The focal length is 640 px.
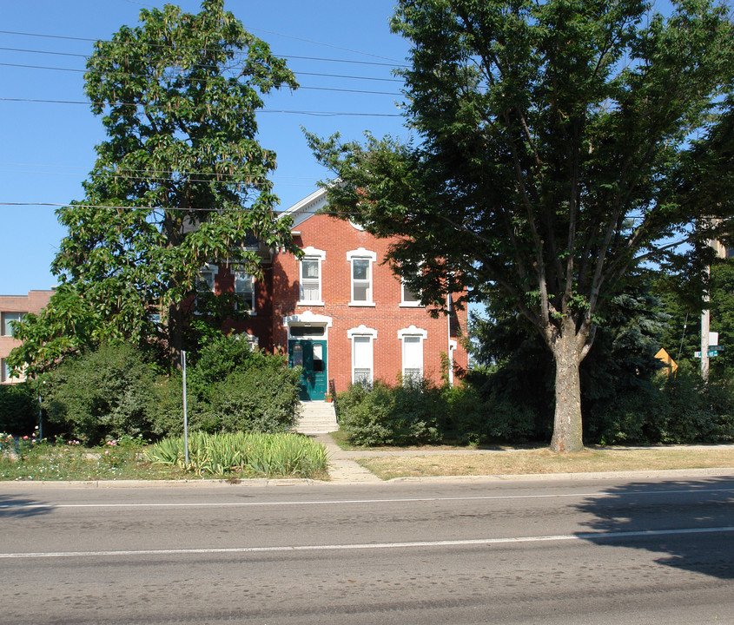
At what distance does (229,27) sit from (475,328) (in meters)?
15.5

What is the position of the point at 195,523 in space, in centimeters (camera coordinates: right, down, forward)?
(-243, 300, 906)

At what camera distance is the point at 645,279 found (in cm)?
1839

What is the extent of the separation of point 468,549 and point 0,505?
761 centimetres

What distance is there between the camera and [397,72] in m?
15.7

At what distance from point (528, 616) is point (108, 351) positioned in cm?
1566

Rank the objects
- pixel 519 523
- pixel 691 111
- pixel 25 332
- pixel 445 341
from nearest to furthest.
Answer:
1. pixel 519 523
2. pixel 691 111
3. pixel 25 332
4. pixel 445 341

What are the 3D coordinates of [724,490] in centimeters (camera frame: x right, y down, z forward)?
(676, 337, 1207)

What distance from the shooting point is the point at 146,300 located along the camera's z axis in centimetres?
1986

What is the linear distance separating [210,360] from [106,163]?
7.25 meters

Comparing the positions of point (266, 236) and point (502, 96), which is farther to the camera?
point (266, 236)

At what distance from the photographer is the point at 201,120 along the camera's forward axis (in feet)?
67.5

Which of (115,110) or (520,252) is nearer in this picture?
(520,252)

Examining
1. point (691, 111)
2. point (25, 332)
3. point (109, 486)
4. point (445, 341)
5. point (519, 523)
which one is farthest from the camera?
point (445, 341)

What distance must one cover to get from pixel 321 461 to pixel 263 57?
13.8m

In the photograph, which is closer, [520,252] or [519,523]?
[519,523]

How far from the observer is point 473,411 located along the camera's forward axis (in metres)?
19.7

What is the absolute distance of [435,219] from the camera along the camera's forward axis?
630 inches

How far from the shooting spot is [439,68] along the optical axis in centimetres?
1508

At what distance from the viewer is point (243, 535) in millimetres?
8359

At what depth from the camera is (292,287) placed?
86.1 feet

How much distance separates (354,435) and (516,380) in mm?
5707

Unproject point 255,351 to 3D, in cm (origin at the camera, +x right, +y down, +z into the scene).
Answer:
(-351, 125, 2016)
